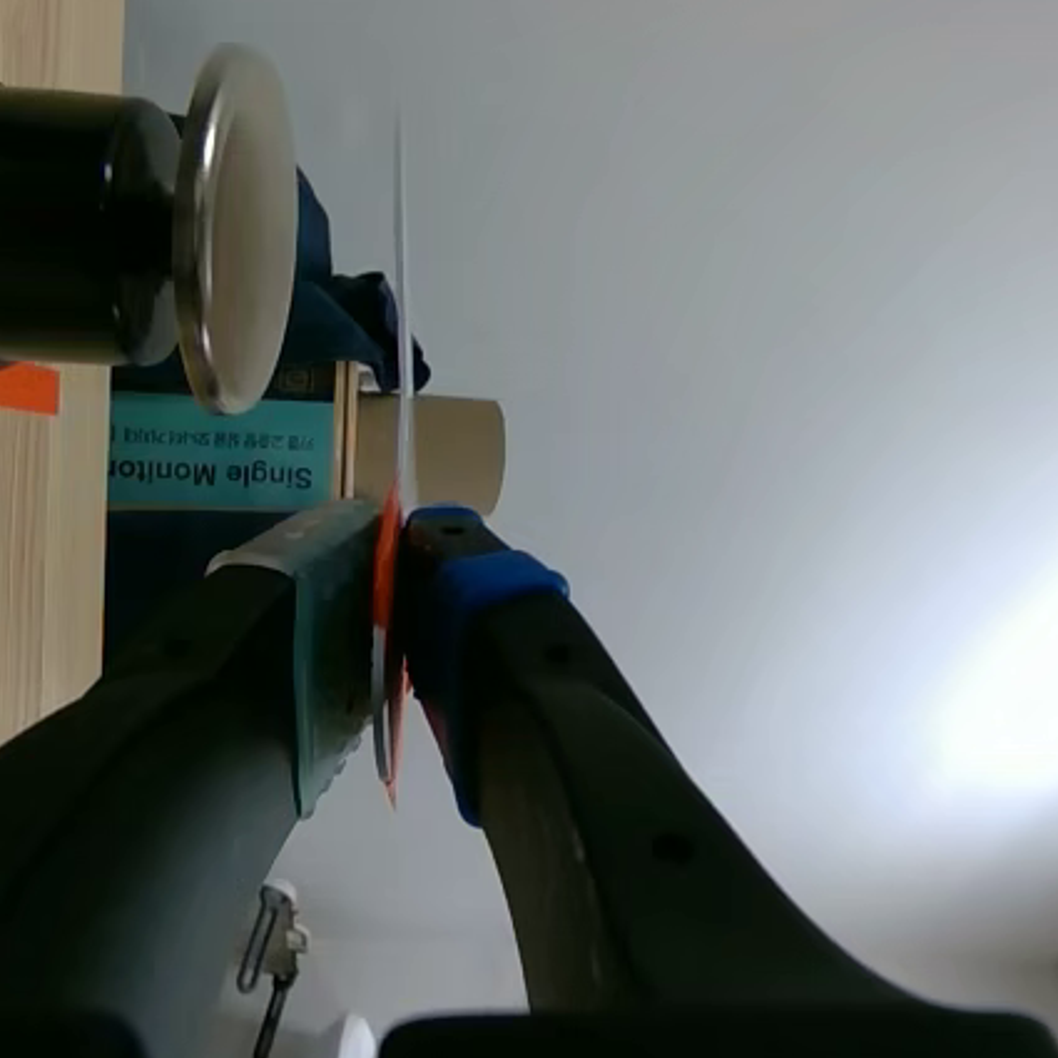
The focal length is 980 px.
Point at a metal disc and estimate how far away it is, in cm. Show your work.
Location: (237, 227)
Edge pixels: (226, 411), (244, 48)
Apparent size = sqrt((244 - 226)^2 + (411 - 48)^2) = 363 px
Actual size ≈ 4.8 cm
Depth = focal length * actual size / apparent size = 980 * 4.8 / 363 = 13.0 cm
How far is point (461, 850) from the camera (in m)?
2.114
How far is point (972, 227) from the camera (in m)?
1.046
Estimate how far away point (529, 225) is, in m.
1.065
